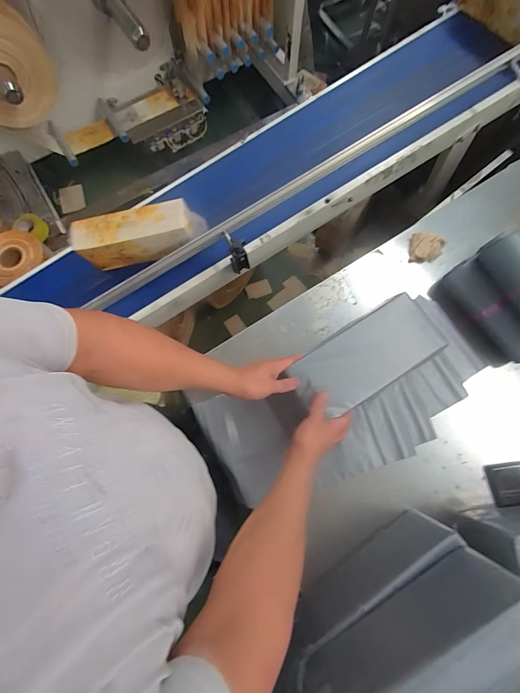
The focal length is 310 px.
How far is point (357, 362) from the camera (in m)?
0.595
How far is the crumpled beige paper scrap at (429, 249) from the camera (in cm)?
74.0
